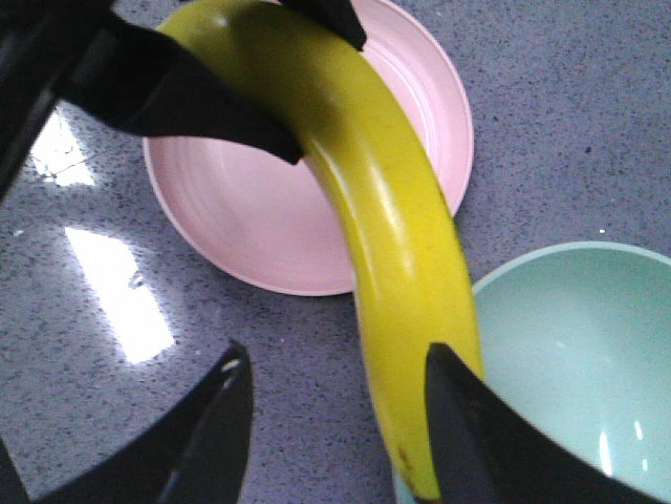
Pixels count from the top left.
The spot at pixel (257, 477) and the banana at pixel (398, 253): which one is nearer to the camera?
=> The banana at pixel (398, 253) is nearer the lens.
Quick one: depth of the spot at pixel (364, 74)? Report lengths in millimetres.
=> It's roughly 165 millimetres from the lens.
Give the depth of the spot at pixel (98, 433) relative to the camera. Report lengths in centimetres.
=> I'd say 28.7 centimetres.
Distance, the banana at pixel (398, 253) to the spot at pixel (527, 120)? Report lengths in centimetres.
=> They're about 25.0 centimetres apart.
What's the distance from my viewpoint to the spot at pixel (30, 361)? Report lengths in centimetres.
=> 28.7 centimetres.
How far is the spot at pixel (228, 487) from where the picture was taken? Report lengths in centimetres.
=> 9.3 centimetres or so.
